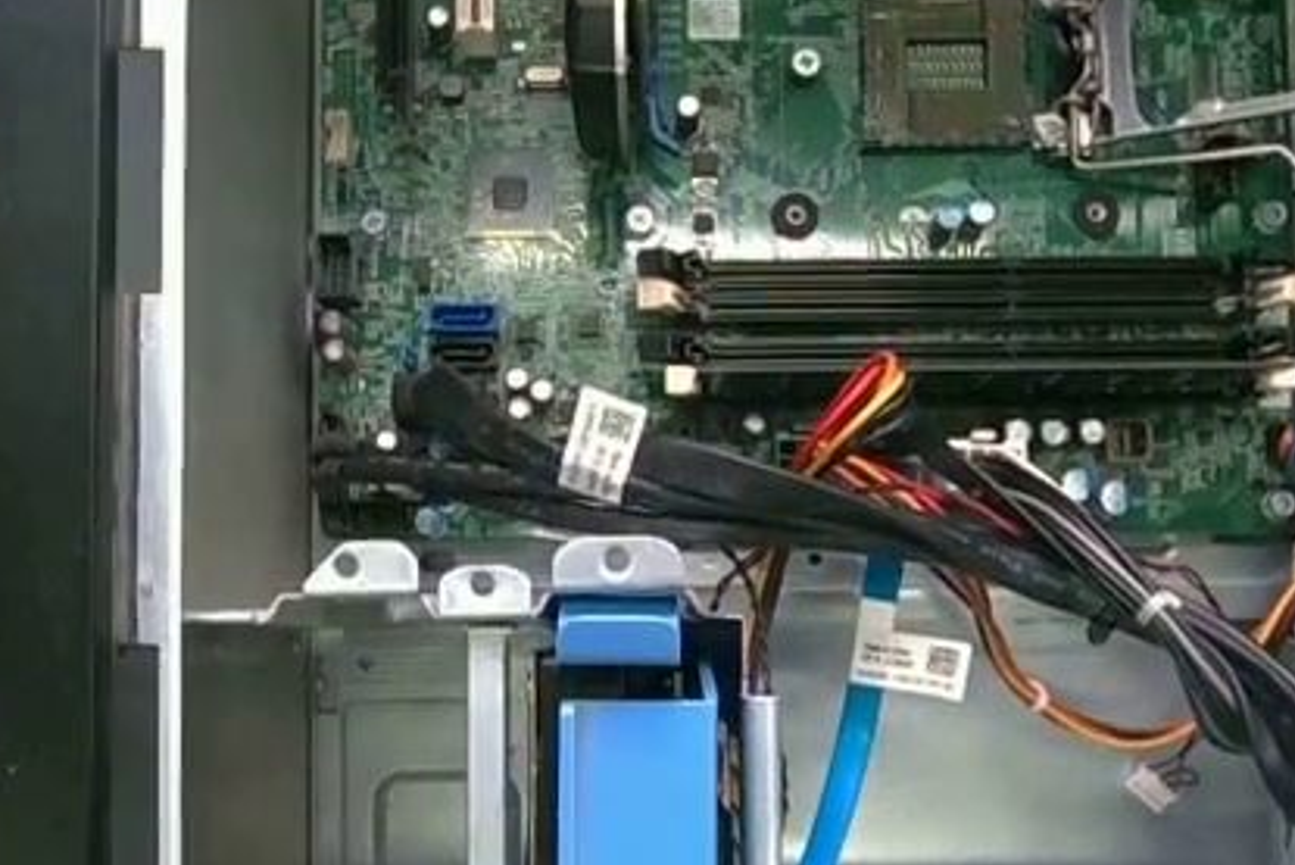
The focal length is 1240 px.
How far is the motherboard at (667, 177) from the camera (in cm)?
30.8
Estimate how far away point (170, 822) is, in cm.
15.5
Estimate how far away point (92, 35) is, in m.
0.15
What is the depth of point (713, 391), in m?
0.30
